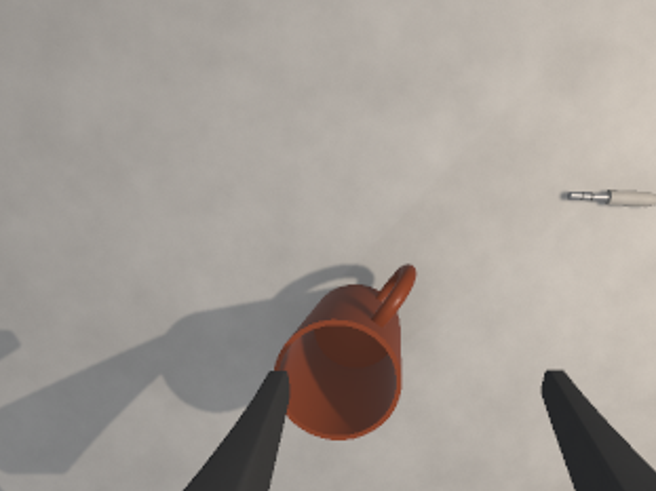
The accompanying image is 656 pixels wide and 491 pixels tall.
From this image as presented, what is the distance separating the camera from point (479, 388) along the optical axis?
34.3cm

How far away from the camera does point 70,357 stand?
0.393m

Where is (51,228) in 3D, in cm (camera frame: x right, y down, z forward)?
(-20.3, -0.7, 38.5)

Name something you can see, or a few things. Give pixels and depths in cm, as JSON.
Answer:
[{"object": "plug", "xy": [616, 197], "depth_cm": 30.6}, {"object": "mug", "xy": [346, 359], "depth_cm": 35.4}]

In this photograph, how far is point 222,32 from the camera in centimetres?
35.3

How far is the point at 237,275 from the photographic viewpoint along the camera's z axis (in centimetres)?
36.6

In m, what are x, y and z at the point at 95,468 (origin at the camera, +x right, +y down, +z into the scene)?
(-0.194, 0.194, 0.399)

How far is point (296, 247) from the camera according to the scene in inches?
14.06

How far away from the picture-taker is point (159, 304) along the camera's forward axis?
1.239ft

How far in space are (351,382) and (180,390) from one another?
150 mm

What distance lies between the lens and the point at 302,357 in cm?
30.8

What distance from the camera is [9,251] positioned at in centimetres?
39.2
